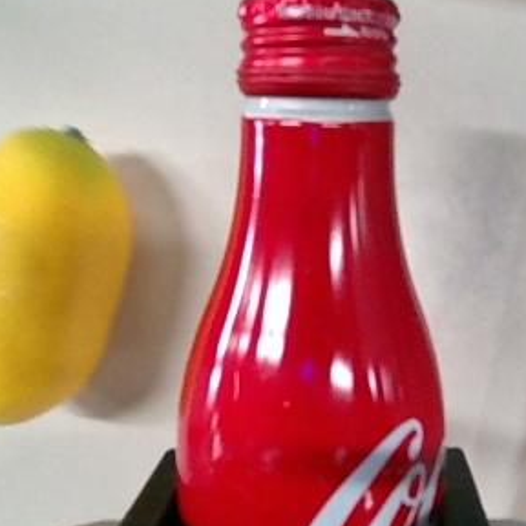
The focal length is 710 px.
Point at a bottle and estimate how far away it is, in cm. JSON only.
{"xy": [311, 406], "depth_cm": 10.6}
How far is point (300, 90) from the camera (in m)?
0.108
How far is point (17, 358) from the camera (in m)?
0.172
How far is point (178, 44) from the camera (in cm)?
22.0
